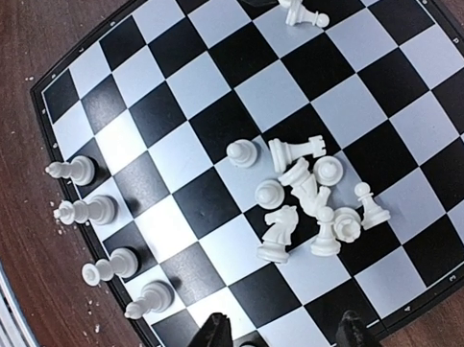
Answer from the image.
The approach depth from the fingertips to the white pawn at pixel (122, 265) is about 6.9 centimeters.
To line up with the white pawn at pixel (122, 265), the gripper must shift left.
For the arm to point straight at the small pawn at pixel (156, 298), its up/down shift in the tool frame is 6.0 centimeters down.
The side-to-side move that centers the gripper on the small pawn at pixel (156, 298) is 7.3 centimeters left.
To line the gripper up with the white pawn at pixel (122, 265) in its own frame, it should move 9.5 centimeters left and 4.4 centimeters down.
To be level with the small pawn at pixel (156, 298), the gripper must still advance 5.9 centimeters.
